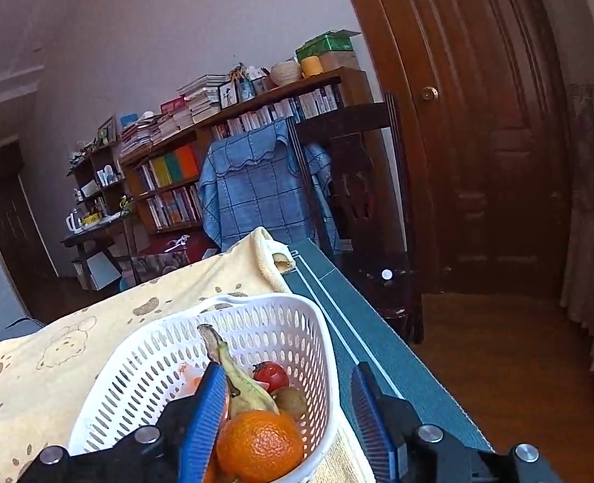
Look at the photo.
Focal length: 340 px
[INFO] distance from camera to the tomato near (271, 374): 0.229 meters
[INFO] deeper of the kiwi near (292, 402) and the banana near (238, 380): the kiwi
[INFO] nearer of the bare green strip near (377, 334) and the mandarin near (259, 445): the mandarin
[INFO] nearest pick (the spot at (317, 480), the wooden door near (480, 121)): the spot at (317, 480)
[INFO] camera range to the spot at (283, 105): 1.379 meters
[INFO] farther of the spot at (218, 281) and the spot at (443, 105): the spot at (443, 105)
